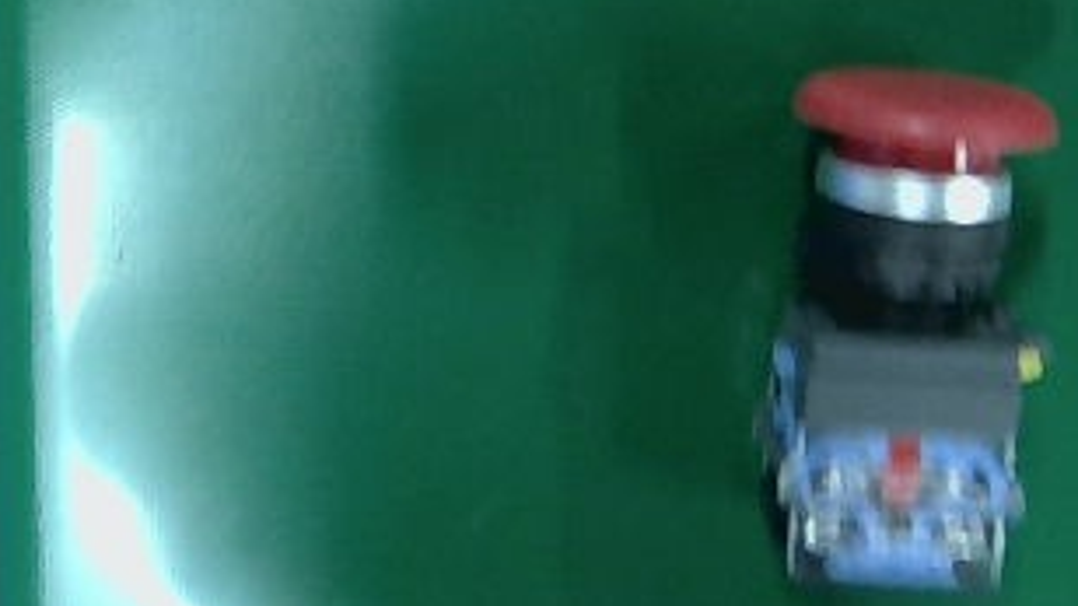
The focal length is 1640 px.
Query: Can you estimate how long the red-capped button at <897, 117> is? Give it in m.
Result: 0.041m
